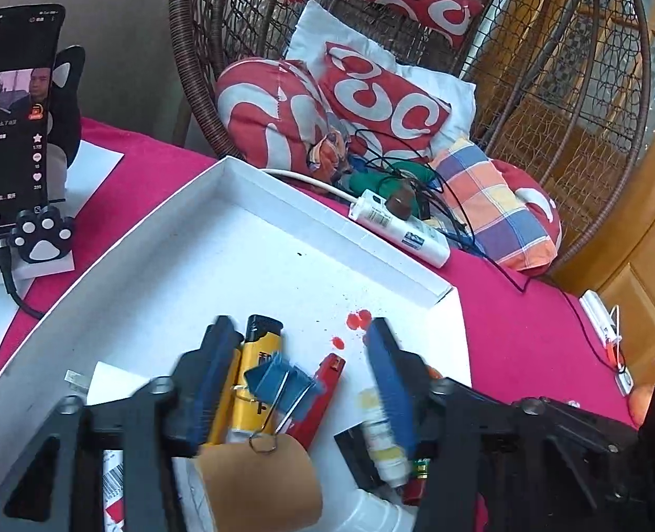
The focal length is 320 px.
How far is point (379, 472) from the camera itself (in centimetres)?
15.8

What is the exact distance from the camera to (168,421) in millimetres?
65

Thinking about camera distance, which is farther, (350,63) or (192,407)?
(350,63)

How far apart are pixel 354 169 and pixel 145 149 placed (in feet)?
1.421

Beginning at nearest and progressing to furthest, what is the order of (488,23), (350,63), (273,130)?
(273,130) < (350,63) < (488,23)

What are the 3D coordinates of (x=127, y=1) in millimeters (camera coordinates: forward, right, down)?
(330, -335, -455)

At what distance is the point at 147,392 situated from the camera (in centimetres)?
7.1

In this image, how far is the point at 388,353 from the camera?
0.096m

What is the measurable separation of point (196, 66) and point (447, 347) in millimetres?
380

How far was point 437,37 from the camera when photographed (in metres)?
0.777

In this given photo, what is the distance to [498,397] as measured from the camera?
0.916 feet

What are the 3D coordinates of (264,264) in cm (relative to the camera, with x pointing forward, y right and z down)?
(25.2, -5.0, -0.1)

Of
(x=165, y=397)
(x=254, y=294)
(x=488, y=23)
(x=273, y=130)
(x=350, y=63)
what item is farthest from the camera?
(x=488, y=23)

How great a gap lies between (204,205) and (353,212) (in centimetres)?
17.5

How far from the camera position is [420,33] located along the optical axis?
780mm

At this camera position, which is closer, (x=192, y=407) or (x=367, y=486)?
(x=192, y=407)

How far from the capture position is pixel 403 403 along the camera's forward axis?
0.257 feet

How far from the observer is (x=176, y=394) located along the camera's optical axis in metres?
0.072

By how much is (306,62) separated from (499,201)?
1.700ft

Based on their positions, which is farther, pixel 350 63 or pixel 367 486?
pixel 350 63

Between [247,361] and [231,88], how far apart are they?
1.081 ft

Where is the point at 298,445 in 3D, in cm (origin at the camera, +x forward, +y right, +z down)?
(12.8, -1.1, 8.0)

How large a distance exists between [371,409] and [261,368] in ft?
0.254
